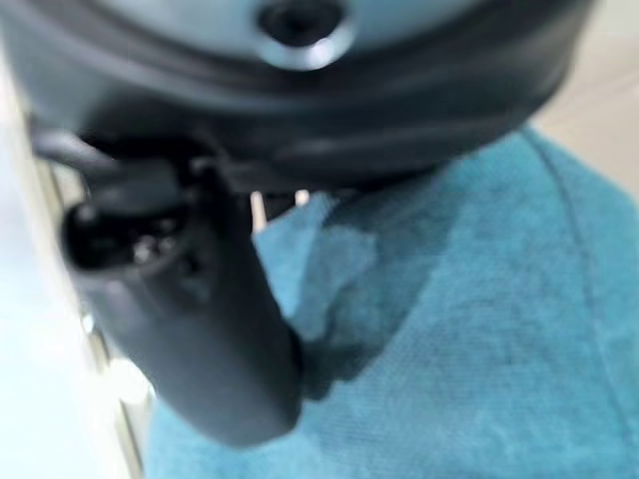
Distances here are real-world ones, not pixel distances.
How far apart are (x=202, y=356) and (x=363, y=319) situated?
49 mm

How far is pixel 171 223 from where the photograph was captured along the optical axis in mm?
65

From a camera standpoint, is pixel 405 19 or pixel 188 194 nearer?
pixel 405 19

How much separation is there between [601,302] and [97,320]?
0.433 ft

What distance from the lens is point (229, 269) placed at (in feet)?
0.223

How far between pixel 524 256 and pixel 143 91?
0.107 metres

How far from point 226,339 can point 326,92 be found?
0.189 feet

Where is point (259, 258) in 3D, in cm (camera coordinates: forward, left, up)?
(7.9, 1.6, -0.2)

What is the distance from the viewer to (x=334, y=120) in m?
0.050

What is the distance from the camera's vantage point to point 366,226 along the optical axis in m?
0.105

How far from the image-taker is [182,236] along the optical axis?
0.201 ft

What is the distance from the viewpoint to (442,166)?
0.105 metres

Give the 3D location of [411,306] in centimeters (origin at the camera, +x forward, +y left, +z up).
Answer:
(9.6, -3.0, -1.8)

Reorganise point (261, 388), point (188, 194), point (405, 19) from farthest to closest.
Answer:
point (261, 388) > point (188, 194) > point (405, 19)

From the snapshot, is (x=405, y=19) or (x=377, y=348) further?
(x=377, y=348)

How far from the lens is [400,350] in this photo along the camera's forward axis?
9.5cm

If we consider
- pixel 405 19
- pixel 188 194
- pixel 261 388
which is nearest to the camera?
pixel 405 19

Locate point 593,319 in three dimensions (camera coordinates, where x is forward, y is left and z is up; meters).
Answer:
(0.087, -0.080, -0.020)

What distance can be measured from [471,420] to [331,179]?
0.082 meters

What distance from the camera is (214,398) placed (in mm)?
83

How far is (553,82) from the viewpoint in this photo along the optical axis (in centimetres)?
5.4

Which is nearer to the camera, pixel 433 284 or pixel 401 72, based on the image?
pixel 401 72

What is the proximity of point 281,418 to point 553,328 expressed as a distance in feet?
0.279
